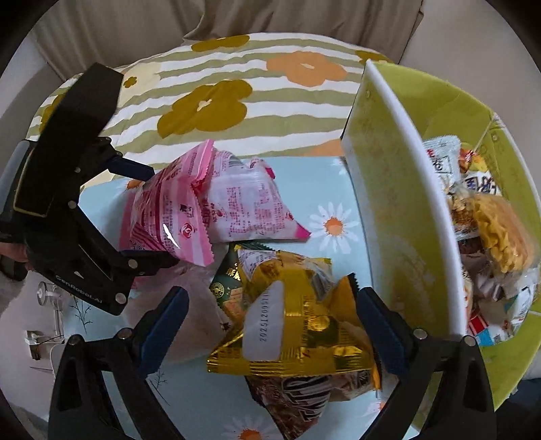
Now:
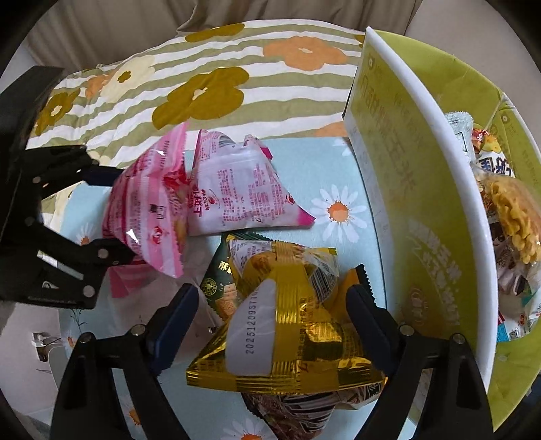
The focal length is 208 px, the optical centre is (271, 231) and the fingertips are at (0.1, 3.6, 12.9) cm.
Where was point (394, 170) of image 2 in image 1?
[383, 192]
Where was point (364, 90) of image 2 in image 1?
[360, 118]
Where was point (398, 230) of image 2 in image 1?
[385, 244]
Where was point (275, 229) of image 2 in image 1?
[276, 241]
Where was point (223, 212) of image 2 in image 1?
[230, 224]
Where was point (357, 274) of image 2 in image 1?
[349, 281]
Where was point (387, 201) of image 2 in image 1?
[377, 218]
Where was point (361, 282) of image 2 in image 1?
[357, 288]
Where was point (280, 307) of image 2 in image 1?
[287, 303]
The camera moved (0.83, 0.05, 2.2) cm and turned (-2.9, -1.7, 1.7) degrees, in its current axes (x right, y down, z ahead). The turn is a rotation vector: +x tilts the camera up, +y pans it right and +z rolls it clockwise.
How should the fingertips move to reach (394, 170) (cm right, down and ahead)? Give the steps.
Same point in image 1: (383, 192)
Lens distortion: too large to triangulate
Estimated depth ~ 11.9 cm
Right of the camera ~ 8.3 cm
Down from the camera ~ -4.1 cm
Offset = (right, down, depth) - fingertips = (8.3, -4.1, 11.9) - (0.1, 3.6, 12.9) = (8.2, -7.7, -1.0) cm
Between the fingers? no
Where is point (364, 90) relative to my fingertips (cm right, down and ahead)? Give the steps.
Same point in image 1: (360, 118)
Lens distortion: too large to triangulate
Estimated depth ~ 12.8 cm
Right of the camera ~ 7.5 cm
Down from the camera ~ -11.4 cm
Offset = (right, down, depth) - fingertips = (7.5, -11.4, 12.8) - (0.1, 3.6, 12.9) = (7.4, -15.0, -0.1) cm
Between the fingers? no
